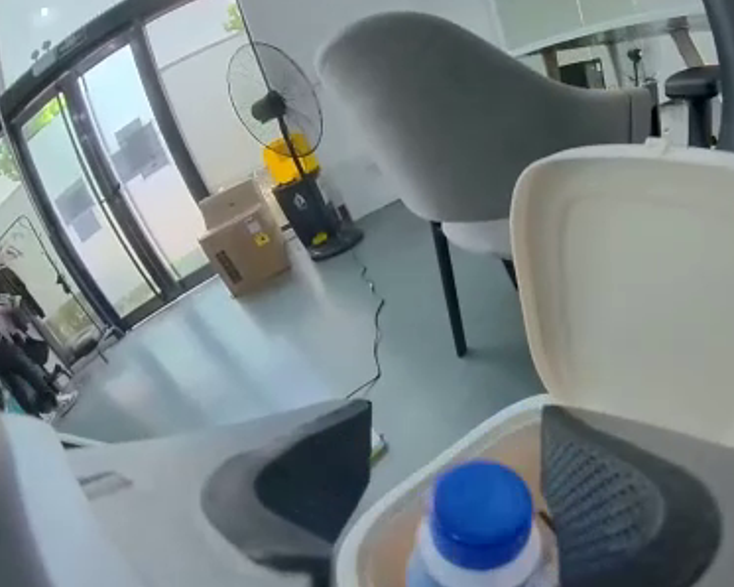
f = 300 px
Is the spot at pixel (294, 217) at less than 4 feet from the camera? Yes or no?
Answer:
No.
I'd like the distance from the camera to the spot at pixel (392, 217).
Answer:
7.6 feet.
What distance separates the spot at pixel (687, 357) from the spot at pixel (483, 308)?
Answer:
3.0 feet.
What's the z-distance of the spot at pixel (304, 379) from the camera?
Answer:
3.7 feet.
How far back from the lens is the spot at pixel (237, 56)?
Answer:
7.5 feet.
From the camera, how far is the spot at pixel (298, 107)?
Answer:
7.4 feet.
